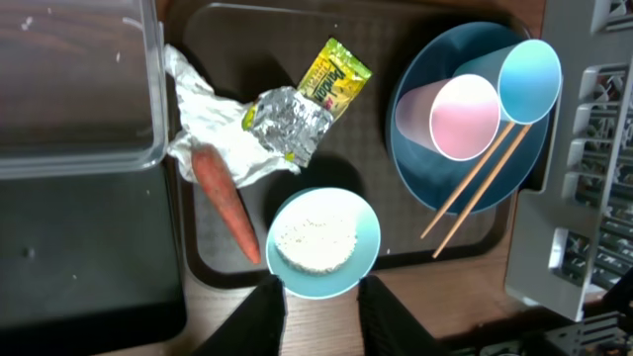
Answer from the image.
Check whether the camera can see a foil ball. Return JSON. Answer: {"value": true}
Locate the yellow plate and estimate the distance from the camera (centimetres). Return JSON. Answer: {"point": null, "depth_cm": null}
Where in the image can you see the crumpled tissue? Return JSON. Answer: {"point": [213, 130]}
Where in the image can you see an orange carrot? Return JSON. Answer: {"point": [223, 202]}
